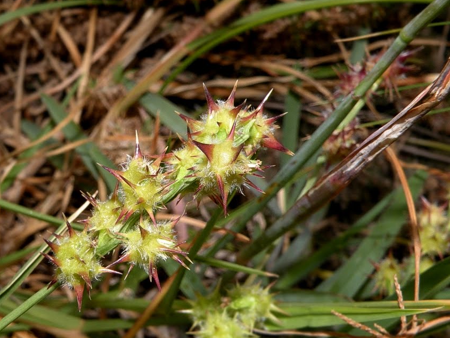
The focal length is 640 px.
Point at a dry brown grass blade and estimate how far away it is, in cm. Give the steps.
Location: (412, 222)
Edges: (391, 149), (416, 322)
Size in pixels = √((416 − 391)² + (322 − 149)²) = 175 px
Actual size ≈ 2.5 cm
Distance from the camera = focal length × actual size / size in pixels = 640 × 2.5 / 175 = 9.1 cm
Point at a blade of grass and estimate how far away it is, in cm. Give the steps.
Location: (373, 245)
Edges: (337, 292), (426, 174)
Size in pixels = √((426 − 337)² + (292 − 174)²) = 148 px
Actual size ≈ 2.6 cm
Distance from the camera = focal length × actual size / size in pixels = 640 × 2.6 / 148 = 11.2 cm
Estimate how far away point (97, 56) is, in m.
0.132
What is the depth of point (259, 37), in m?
0.130
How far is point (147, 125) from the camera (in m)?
0.127
